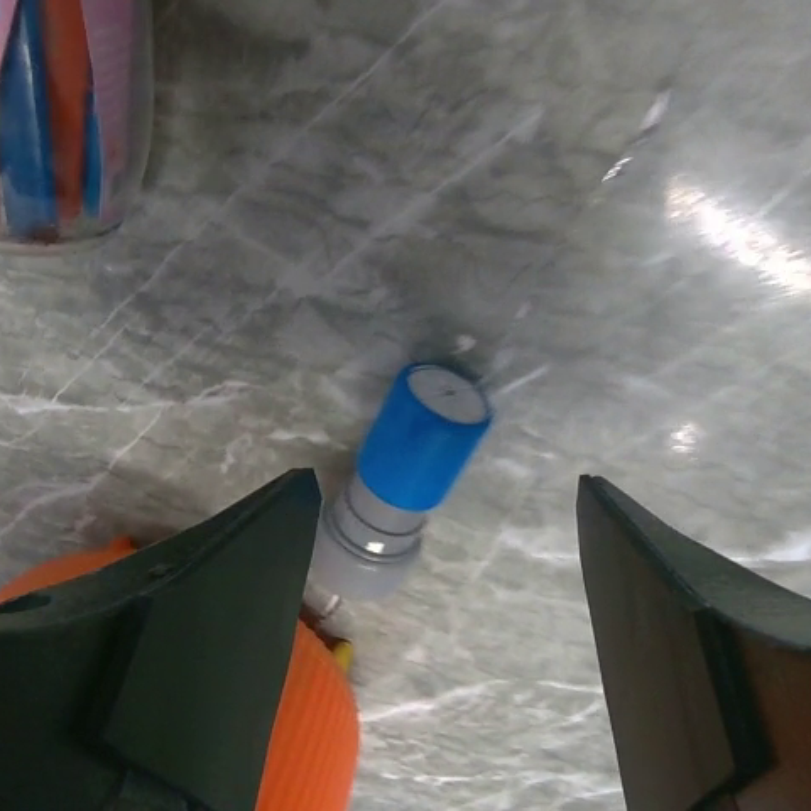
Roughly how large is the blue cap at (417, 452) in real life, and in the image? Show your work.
Real size ≈ 3.8 cm
Edges: (392, 503), (457, 373)
Apparent size = sqrt((457 - 392)^2 + (503 - 373)^2) = 145 px
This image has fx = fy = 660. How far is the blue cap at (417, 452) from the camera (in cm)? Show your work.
Distance = focal length * real size / apparent size = 660 * 3.8 / 145 = 17.3 cm
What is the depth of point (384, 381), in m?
0.186
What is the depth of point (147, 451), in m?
0.211
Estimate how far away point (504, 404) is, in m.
0.186
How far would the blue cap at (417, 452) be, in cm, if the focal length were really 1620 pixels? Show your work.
Distance = focal length * real size / apparent size = 1620 * 3.8 / 145 = 42.5 cm
